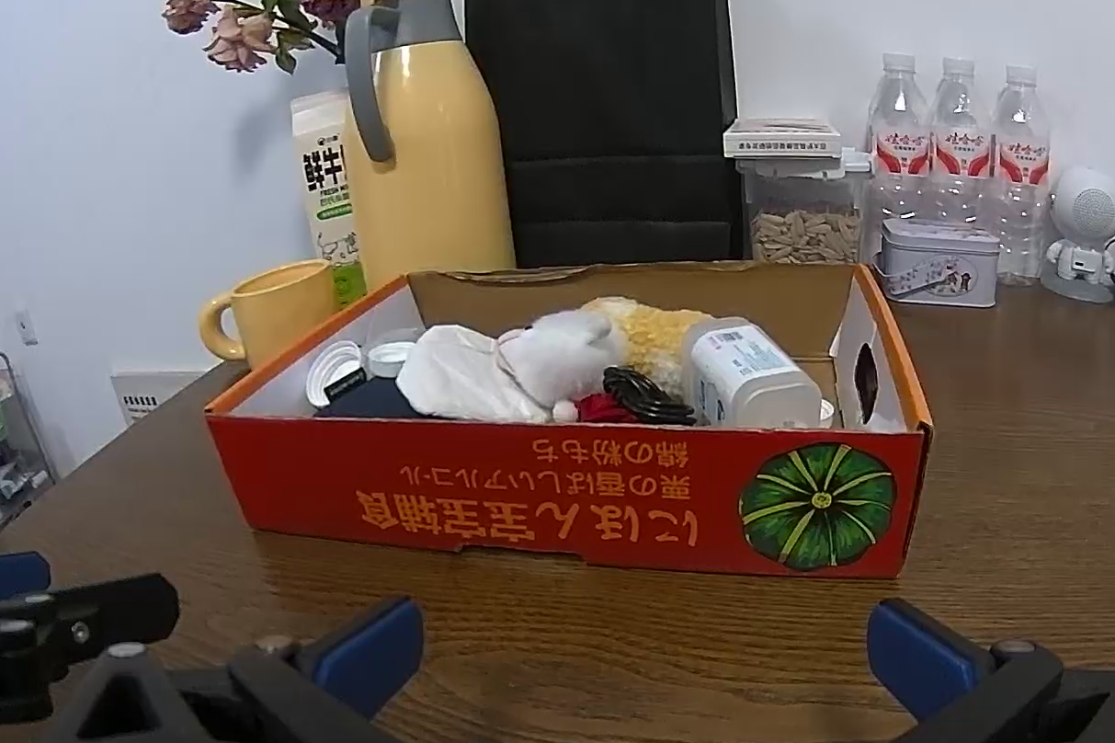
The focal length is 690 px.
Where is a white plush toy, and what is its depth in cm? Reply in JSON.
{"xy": [553, 343], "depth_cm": 33.9}
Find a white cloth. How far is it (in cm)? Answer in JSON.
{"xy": [461, 380], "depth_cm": 32.6}
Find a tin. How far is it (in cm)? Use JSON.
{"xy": [939, 260], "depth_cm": 54.4}
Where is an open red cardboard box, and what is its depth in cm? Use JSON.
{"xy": [499, 489], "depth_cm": 27.2}
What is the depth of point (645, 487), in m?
0.259
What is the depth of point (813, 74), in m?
0.610
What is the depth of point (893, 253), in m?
0.555
